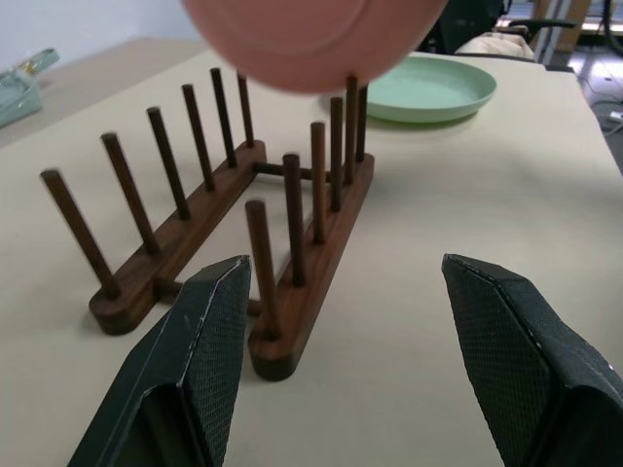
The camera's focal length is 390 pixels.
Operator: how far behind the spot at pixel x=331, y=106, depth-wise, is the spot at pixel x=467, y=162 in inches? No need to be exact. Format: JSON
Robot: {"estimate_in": 5}
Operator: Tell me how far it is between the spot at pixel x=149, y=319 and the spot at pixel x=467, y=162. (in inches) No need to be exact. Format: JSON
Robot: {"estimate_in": 11}
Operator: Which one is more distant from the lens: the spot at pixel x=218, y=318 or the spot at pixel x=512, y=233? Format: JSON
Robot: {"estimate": "spot at pixel x=512, y=233"}
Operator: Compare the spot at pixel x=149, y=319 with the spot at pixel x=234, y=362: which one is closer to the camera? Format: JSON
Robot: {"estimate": "spot at pixel x=234, y=362"}
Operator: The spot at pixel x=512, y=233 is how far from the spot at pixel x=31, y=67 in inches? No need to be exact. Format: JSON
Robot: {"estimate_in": 25}
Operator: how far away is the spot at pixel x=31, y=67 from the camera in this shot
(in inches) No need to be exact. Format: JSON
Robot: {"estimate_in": 20}
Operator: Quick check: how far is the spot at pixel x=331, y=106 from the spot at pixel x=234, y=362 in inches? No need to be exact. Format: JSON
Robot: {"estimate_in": 7}
